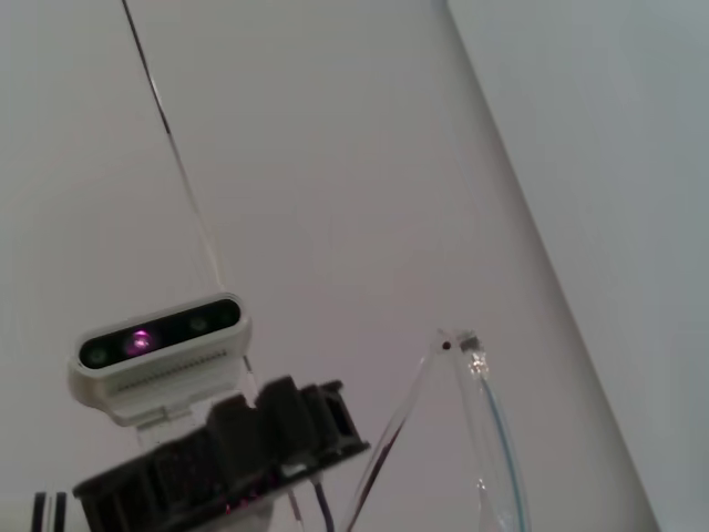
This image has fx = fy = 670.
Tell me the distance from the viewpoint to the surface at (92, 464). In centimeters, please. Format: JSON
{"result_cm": 65.9}

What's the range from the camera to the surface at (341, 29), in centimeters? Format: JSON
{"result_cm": 76.0}

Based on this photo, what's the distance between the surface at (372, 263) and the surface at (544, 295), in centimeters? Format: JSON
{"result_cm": 20.9}

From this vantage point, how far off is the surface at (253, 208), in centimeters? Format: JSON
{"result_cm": 71.8}

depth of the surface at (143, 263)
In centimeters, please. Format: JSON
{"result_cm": 68.8}

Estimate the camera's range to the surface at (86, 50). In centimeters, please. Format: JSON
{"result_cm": 69.9}

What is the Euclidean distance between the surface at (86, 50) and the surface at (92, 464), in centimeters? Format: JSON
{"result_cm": 41.9}

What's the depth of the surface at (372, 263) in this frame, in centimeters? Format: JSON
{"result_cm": 74.3}

